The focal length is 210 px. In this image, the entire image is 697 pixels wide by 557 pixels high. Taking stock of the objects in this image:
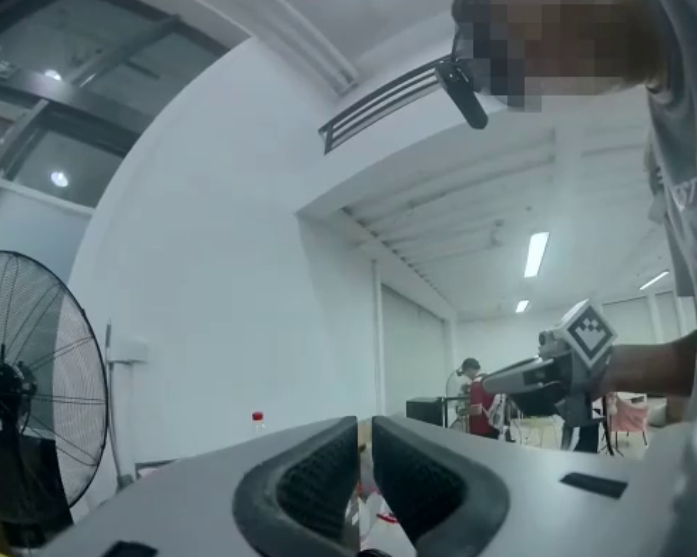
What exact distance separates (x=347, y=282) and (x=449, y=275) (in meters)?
2.05

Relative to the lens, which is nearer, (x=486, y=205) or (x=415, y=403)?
(x=486, y=205)

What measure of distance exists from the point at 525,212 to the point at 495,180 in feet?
2.04

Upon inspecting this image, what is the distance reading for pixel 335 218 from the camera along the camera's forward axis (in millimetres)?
1979

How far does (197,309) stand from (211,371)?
0.32 metres

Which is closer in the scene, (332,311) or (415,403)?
(332,311)

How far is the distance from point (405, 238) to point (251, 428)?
2302mm

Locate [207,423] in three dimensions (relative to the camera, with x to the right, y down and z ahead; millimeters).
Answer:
(-727, 693, 827)

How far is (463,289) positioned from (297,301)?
3343mm

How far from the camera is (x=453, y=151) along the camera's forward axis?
1.15m

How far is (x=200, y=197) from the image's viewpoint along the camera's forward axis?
3.649 feet

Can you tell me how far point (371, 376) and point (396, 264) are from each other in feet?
4.94

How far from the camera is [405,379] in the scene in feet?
9.21

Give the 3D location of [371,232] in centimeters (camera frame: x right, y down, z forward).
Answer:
(24.8, -51.1, 238.7)

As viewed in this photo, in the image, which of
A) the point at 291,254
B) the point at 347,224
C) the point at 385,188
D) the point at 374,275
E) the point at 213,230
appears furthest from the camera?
the point at 374,275

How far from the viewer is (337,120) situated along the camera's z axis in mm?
2154

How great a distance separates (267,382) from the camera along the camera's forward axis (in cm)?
115.5

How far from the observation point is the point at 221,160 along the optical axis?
126.1 centimetres

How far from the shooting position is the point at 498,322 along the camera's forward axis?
4.49m

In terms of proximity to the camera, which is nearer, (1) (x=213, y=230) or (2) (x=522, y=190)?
(1) (x=213, y=230)

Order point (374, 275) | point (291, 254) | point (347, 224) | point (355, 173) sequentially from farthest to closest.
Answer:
point (374, 275) → point (347, 224) → point (291, 254) → point (355, 173)

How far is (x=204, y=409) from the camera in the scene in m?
0.84

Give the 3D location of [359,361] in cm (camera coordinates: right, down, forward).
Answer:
(9.9, 76.1, 187.6)
